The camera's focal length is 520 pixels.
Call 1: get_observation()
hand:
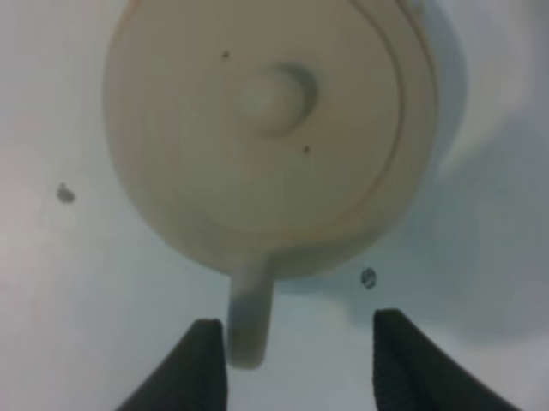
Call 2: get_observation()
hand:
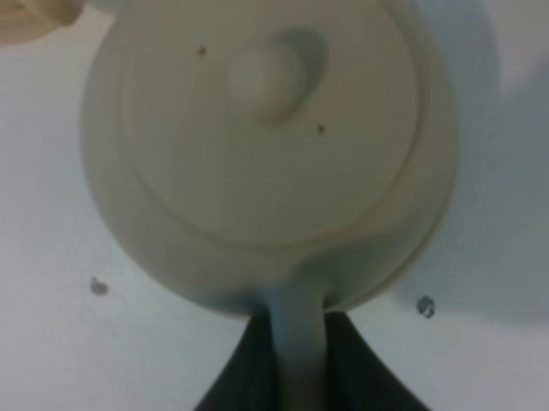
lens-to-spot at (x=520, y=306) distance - 17.4 cm
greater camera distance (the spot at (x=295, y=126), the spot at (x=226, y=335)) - the spot at (x=226, y=335)
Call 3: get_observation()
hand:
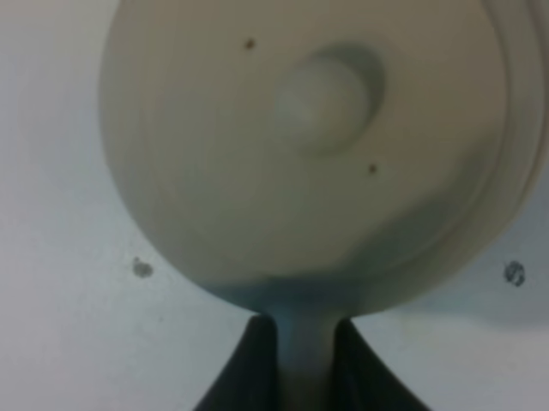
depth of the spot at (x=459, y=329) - 16.0 cm
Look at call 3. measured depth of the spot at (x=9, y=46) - 15.8 cm
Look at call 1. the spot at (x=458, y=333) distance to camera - 19.9 cm
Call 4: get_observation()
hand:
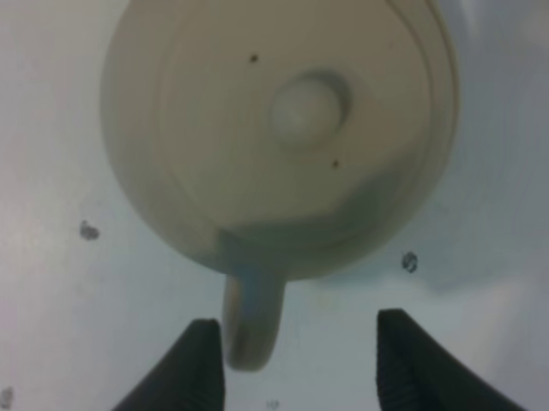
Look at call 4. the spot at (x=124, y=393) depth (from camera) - 19.2 cm
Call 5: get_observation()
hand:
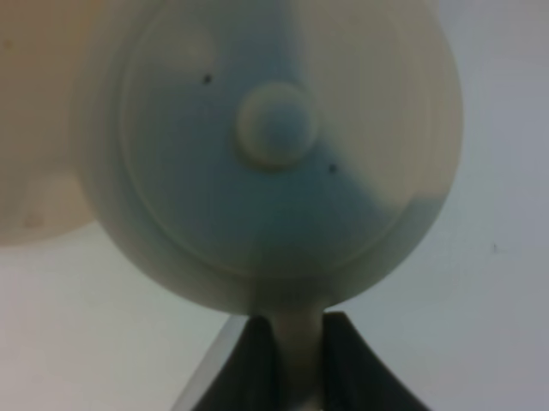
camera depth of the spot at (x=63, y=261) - 25.3 cm
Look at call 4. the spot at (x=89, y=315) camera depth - 18.5 cm
